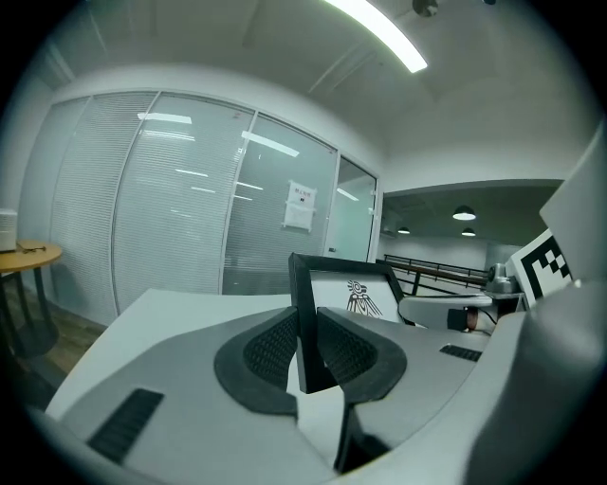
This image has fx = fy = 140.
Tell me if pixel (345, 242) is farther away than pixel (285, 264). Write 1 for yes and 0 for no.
1
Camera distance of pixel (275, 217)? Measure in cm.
140
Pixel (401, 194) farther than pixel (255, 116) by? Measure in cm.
100
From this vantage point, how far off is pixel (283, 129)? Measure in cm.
133
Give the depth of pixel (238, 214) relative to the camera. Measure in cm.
122
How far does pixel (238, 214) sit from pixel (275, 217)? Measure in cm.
36
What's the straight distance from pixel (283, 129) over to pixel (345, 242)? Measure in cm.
169
